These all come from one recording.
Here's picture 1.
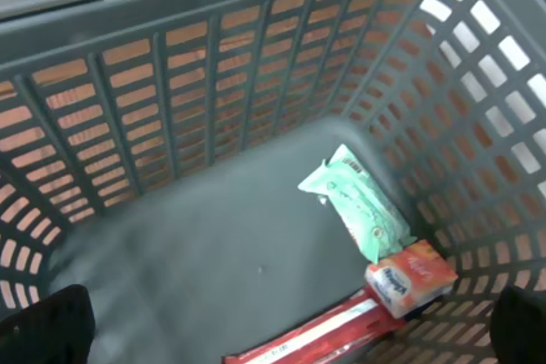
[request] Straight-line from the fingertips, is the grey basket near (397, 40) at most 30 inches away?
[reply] Yes
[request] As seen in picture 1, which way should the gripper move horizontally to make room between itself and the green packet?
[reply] Left
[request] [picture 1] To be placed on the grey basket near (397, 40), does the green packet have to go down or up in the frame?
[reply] Up
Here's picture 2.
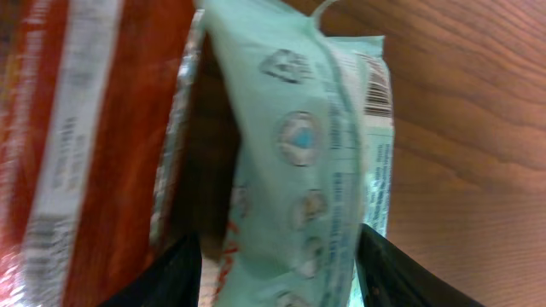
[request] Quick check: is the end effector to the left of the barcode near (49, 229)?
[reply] No
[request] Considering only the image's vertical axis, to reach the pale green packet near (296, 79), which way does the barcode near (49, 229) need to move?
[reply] Up
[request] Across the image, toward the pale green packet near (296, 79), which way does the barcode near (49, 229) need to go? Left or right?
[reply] Right
